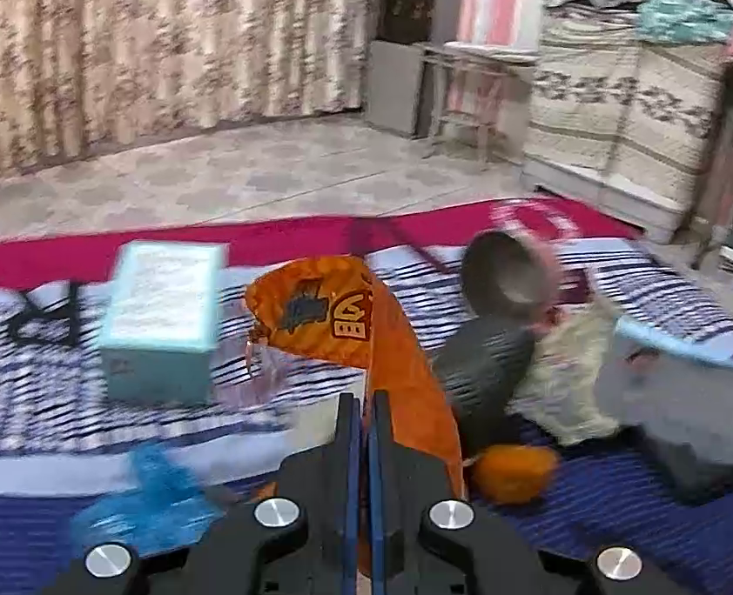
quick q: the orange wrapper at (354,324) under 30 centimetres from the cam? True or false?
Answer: True
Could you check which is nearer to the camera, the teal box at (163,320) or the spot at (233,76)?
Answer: The teal box at (163,320)
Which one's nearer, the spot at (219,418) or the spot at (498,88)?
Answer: The spot at (219,418)
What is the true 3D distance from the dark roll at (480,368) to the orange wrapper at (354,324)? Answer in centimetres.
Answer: About 14.7 centimetres
